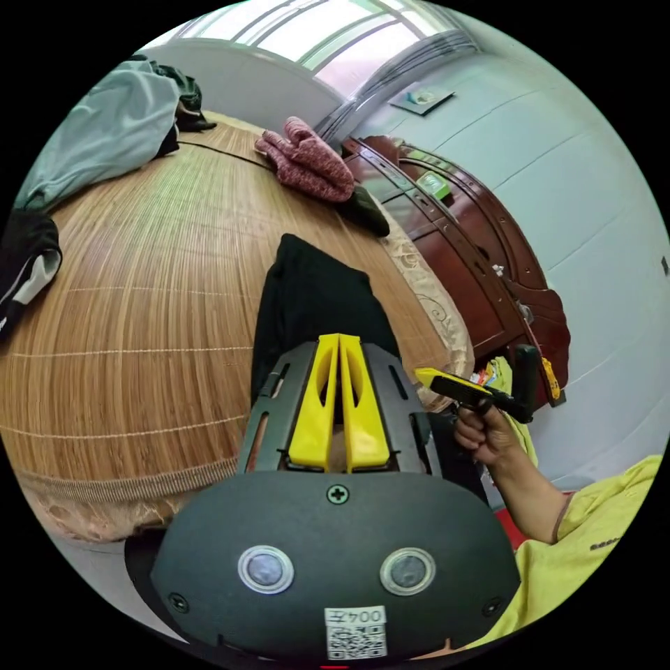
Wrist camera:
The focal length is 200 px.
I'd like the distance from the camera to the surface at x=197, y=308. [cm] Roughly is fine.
It's 18 cm away.
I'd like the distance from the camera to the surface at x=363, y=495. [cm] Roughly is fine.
It's 5 cm away.
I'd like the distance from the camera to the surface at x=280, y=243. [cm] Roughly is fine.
It's 31 cm away.
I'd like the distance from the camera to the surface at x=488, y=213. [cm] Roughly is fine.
It's 79 cm away.
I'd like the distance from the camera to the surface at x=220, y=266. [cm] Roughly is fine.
It's 23 cm away.
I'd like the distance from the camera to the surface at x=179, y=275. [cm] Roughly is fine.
It's 18 cm away.
